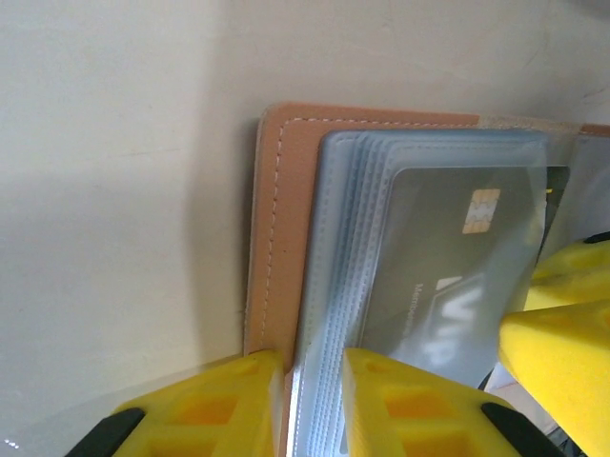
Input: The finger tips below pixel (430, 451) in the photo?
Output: no
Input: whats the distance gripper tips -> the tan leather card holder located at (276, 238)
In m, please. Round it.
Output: 0.04m
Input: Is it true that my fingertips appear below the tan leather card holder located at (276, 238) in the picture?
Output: yes
